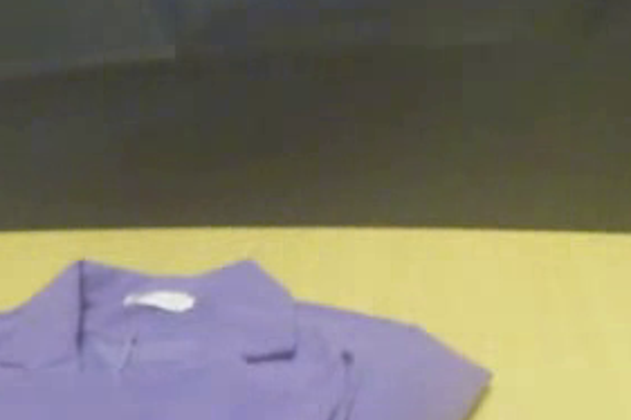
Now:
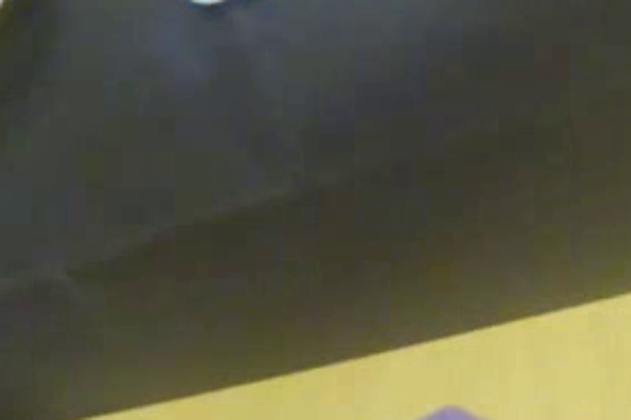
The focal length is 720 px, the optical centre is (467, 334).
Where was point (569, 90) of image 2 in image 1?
[429, 38]
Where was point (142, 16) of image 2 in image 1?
out of view
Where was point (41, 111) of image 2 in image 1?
out of view
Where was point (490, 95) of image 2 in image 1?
[366, 25]
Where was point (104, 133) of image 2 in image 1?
out of view
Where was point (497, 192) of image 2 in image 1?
[340, 107]
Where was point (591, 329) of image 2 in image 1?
[379, 245]
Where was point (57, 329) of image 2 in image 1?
out of view
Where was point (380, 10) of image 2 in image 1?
out of view
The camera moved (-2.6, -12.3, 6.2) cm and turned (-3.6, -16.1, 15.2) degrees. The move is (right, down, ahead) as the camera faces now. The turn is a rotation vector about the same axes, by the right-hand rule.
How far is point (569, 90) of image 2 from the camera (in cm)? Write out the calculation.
Match in image 1: (429, 38)
Lens distortion: too large to triangulate
Depth ≈ 46.3 cm
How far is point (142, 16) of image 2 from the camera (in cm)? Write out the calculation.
Match in image 1: out of view, so can't triangulate
Depth ≈ 46.6 cm
